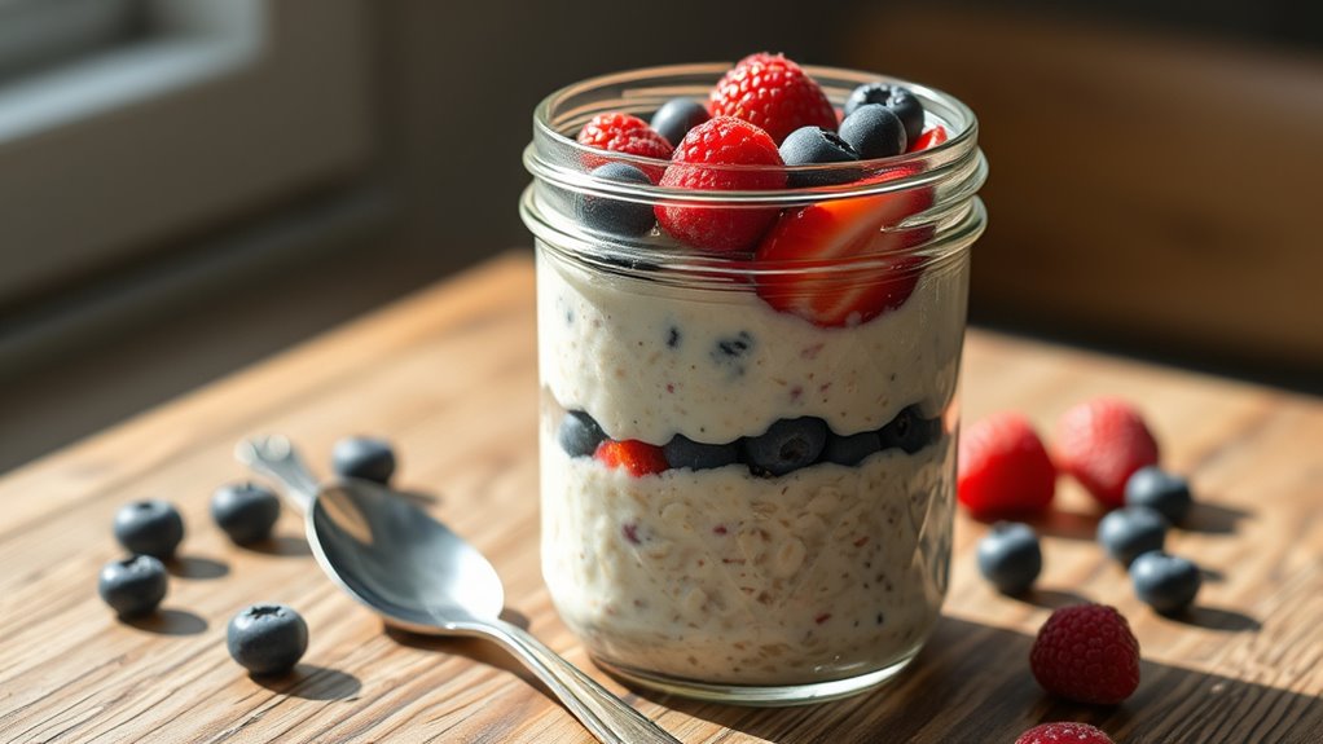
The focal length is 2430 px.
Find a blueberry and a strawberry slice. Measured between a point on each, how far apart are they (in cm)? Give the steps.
Blueberry: at (892, 102), depth ≈ 44.9 cm
Strawberry slice: at (838, 251), depth ≈ 41.8 cm
Offset in the image plane ≈ 3.2 cm
Depth offset = 44.9 - 41.8 = 3.1 cm
Distance = √(offset in the image plane² + depth offset²) = √(3.2² + 3.1²) = 4.5 cm
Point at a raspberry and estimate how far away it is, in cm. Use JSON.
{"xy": [697, 176], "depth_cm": 41.6}
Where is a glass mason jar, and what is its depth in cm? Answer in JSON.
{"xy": [754, 404], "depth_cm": 42.6}
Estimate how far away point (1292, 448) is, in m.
0.58
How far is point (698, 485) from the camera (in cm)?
43.3
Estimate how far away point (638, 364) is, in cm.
43.0
